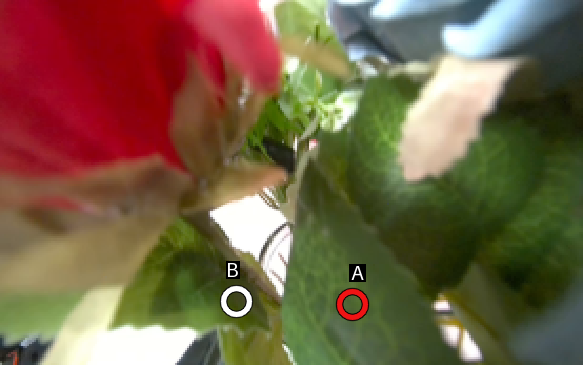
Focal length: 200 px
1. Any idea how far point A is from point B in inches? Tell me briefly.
About 1.9 in.
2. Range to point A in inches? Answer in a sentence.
The depth is 2.3 in.
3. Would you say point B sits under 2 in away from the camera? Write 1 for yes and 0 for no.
0
